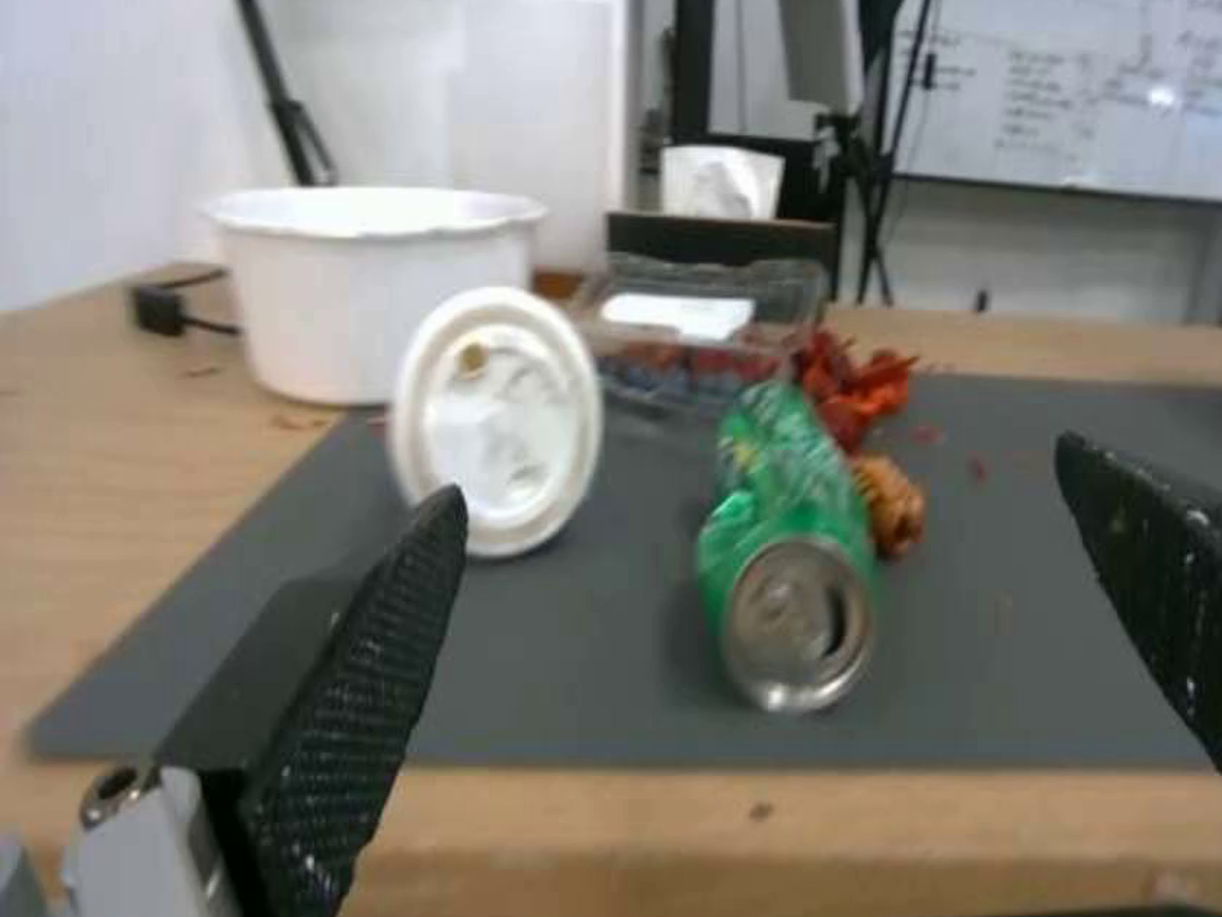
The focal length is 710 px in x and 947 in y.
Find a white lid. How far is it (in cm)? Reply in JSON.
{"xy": [496, 402], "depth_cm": 30.6}
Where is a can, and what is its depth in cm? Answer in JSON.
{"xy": [783, 558], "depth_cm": 23.9}
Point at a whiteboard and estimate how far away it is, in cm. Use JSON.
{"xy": [1107, 24], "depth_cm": 242.4}
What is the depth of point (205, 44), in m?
0.744
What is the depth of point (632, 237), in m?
0.700
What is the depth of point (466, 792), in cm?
21.8
